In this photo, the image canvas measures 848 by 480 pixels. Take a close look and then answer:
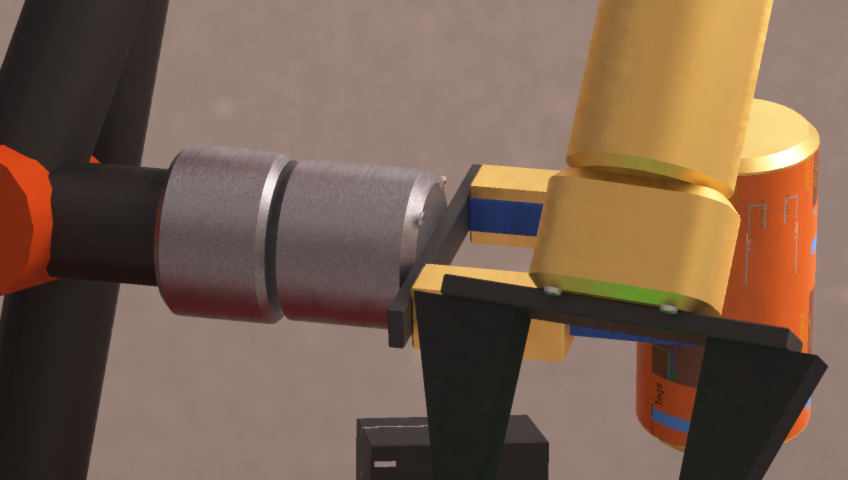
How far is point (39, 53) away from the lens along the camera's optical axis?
1.225 metres

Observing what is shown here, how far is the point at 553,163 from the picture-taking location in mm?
4984

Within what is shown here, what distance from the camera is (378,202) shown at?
1181 millimetres

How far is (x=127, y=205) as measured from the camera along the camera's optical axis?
1.208 m

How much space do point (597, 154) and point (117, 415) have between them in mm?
4109

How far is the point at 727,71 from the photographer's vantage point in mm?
880

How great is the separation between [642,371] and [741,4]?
1.051 ft

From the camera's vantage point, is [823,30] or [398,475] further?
[823,30]

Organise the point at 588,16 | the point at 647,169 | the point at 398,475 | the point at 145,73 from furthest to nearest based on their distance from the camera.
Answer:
the point at 588,16 > the point at 398,475 > the point at 145,73 > the point at 647,169

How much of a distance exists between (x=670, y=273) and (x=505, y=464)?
0.789 m

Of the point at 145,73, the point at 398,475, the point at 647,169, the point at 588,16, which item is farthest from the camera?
the point at 588,16

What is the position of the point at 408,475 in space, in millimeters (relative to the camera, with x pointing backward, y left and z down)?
(-1645, 8, 123)

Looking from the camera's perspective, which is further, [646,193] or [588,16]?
[588,16]

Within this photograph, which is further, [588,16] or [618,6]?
[588,16]

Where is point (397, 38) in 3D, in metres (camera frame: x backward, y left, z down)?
(-4.916, 0.041, -0.314)

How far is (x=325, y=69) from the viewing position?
490.7 cm

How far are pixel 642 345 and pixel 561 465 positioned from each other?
3899 mm

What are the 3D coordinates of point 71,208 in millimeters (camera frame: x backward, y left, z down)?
(-1213, 136, -12)

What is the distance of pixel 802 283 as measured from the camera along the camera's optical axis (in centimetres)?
115.6

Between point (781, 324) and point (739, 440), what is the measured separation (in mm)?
298

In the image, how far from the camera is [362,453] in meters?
1.678

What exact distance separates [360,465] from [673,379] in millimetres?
541

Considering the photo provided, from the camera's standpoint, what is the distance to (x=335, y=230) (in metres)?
1.180
